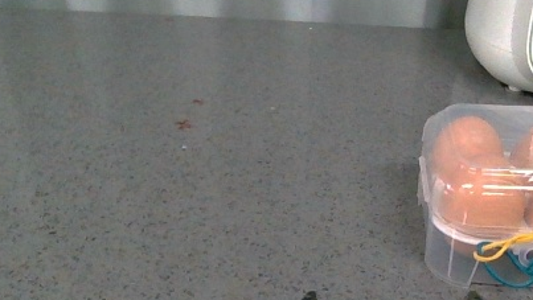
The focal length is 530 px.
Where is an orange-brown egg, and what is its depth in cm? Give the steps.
Location: (484, 198)
Opposite edges: (440, 201), (522, 190)
Span in pixels = sqrt((522 - 440)^2 + (201 - 190)^2) = 83 px
Actual span ≈ 3.9 cm
Distance from the camera = focal length * actual span / span in pixels = 530 * 3.9 / 83 = 24.9 cm
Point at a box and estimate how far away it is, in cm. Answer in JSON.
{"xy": [525, 194], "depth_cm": 25.1}
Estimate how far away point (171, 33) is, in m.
0.662
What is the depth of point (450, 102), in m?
0.491
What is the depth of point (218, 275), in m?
0.270
